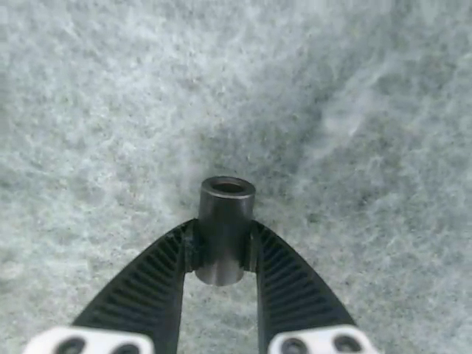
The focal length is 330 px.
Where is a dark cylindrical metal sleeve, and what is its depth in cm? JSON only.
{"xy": [226, 197], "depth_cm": 10.8}
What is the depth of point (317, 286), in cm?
9.2
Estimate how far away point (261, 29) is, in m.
0.110
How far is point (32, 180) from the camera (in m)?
0.125
